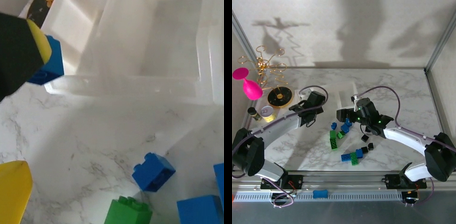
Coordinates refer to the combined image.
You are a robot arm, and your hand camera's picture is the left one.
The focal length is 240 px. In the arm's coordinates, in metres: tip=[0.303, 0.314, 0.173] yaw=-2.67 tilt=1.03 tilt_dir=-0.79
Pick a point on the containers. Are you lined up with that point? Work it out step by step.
Containers: pixel (133, 85)
Spot straight below the gripper: (216, 198)
Gap right in the image ≈ -0.072 m
Gap up in the image ≈ 0.116 m
Image right, in the arm's axes = (cos(yaw), sin(yaw)) = (cos(-2.67), sin(-2.67)) = (-0.891, -0.454)
Image up, in the arm's axes = (-sin(yaw), cos(yaw)) = (0.454, -0.891)
Move = gap right * image right + gap up * image up = -0.072 * (-0.891, -0.454) + 0.116 * (0.454, -0.891) = (0.117, -0.071) m
Goal = tip + move = (0.303, 0.314) + (0.117, -0.071) = (0.420, 0.243) m
Length of the move = sqrt(0.117^2 + (-0.071)^2) = 0.137 m
Lined up (within 0.02 m)? 0.137 >= 0.02, so no
